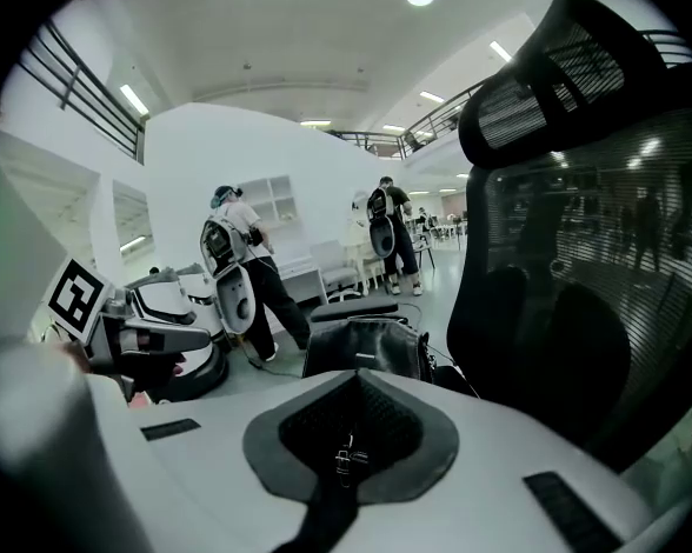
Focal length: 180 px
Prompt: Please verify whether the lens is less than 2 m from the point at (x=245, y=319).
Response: yes

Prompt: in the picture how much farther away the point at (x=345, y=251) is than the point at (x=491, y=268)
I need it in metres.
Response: 2.4 m, approximately.

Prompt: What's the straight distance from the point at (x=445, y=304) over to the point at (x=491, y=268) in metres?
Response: Just about 1.7 m.

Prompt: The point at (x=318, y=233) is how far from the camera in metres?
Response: Close to 2.5 m.

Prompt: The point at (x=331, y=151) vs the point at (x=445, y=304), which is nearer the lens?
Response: The point at (x=445, y=304).

